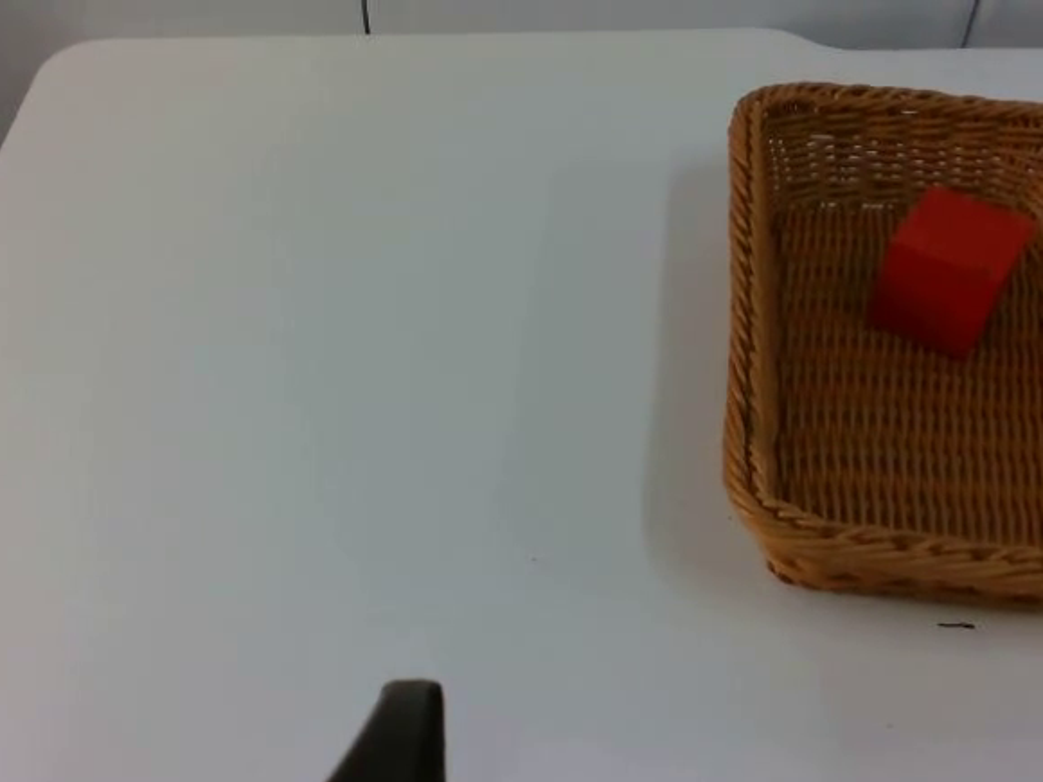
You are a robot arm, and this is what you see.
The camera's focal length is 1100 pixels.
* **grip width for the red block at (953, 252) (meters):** 0.048
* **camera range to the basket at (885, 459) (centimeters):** 47.3
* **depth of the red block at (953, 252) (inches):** 18.7
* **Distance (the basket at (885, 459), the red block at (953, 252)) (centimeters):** 9.3
